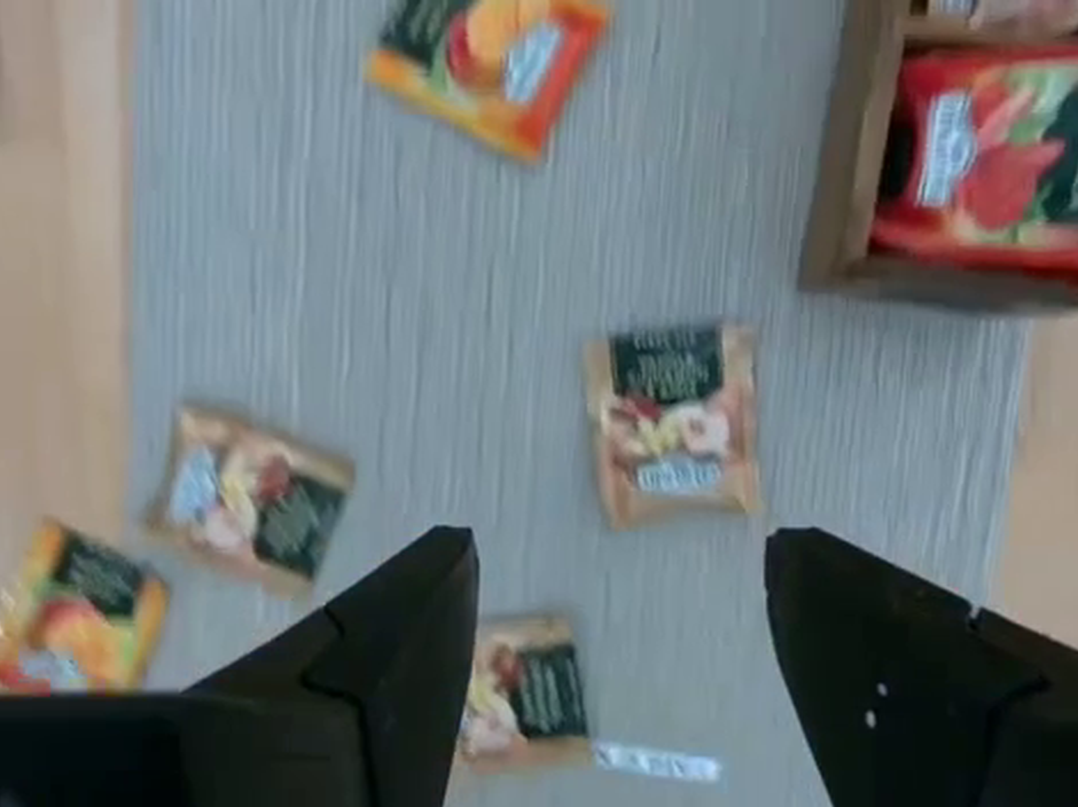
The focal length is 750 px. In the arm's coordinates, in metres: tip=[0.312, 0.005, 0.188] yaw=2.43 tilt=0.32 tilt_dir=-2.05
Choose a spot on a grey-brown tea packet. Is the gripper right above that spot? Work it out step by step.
Grey-brown tea packet: at (677, 425)
Spot straight below the gripper: (614, 438)
Offset right in the image ≈ 0.026 m
Offset up in the image ≈ 0.005 m
Image right, in the arm's axes = (cos(yaw), sin(yaw)) = (cos(2.43), sin(2.43)) = (-0.757, 0.653)
Image up, in the arm's axes = (-sin(yaw), cos(yaw)) = (-0.653, -0.757)
Move = offset right * image right + offset up * image up = 0.026 * (-0.757, 0.653) + 0.005 * (-0.653, -0.757) = (-0.023, 0.013) m
New position = tip + move = (0.312, 0.005) + (-0.023, 0.013) = (0.289, 0.018) m
Distance to move = sqrt((-0.023)^2 + 0.013^2) = 0.026 m
Lined up (within 0.02 m)? 0.026 >= 0.02, so no
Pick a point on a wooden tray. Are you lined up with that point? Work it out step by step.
Wooden tray: at (872, 170)
Spot straight below the gripper: (614, 438)
Offset right in the image ≈ 0.083 m
Offset up in the image ≈ 0.092 m
Image right, in the arm's axes = (cos(yaw), sin(yaw)) = (cos(2.43), sin(2.43)) = (-0.757, 0.653)
Image up, in the arm's axes = (-sin(yaw), cos(yaw)) = (-0.653, -0.757)
Move = offset right * image right + offset up * image up = 0.083 * (-0.757, 0.653) + 0.092 * (-0.653, -0.757) = (-0.123, -0.015) m
New position = tip + move = (0.312, 0.005) + (-0.123, -0.015) = (0.189, -0.010) m
Distance to move = sqrt((-0.123)^2 + (-0.015)^2) = 0.124 m
Lined up (within 0.02 m)? 0.124 >= 0.02, so no
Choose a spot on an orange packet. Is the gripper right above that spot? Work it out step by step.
Orange packet: at (494, 63)
Spot straight below the gripper: (614, 438)
Offset right in the image ≈ -0.047 m
Offset up in the image ≈ 0.148 m
Image right, in the arm's axes = (cos(yaw), sin(yaw)) = (cos(2.43), sin(2.43)) = (-0.757, 0.653)
Image up, in the arm's axes = (-sin(yaw), cos(yaw)) = (-0.653, -0.757)
Move = offset right * image right + offset up * image up = -0.047 * (-0.757, 0.653) + 0.148 * (-0.653, -0.757) = (-0.061, -0.143) m
New position = tip + move = (0.312, 0.005) + (-0.061, -0.143) = (0.251, -0.138) m
Distance to move = sqrt((-0.061)^2 + (-0.143)^2) = 0.155 m
Lined up (within 0.02 m)? 0.155 >= 0.02, so no
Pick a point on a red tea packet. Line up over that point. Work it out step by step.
Red tea packet: at (1040, 147)
Spot straight below the gripper: (614, 438)
Offset right in the image ≈ 0.130 m
Offset up in the image ≈ 0.095 m
Image right, in the arm's axes = (cos(yaw), sin(yaw)) = (cos(2.43), sin(2.43)) = (-0.757, 0.653)
Image up, in the arm's axes = (-sin(yaw), cos(yaw)) = (-0.653, -0.757)
Move = offset right * image right + offset up * image up = 0.130 * (-0.757, 0.653) + 0.095 * (-0.653, -0.757) = (-0.160, 0.013) m
New position = tip + move = (0.312, 0.005) + (-0.160, 0.013) = (0.152, 0.018) m
Distance to move = sqrt((-0.160)^2 + 0.013^2) = 0.161 m
Lined up before the move (within 0.02 m)? 0.161 >= 0.02, so no
